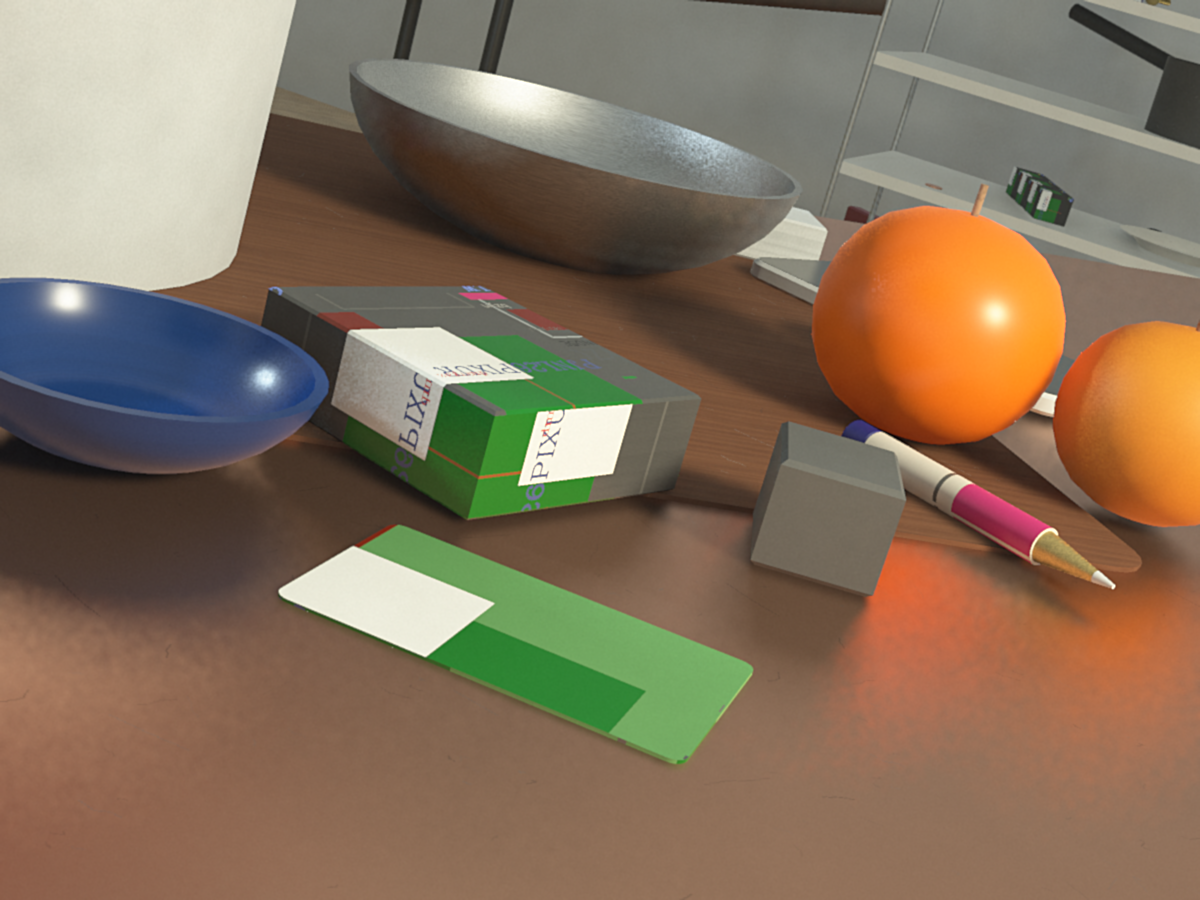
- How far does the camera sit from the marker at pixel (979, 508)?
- About 49 centimeters.
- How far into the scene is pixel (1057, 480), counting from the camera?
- About 58 centimeters.
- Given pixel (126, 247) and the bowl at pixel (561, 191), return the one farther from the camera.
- The bowl at pixel (561, 191).
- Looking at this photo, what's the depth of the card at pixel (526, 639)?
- About 35 centimeters.
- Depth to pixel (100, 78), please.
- About 46 centimeters.
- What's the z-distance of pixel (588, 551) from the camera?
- About 41 centimeters.
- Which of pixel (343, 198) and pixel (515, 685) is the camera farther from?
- Pixel (343, 198).
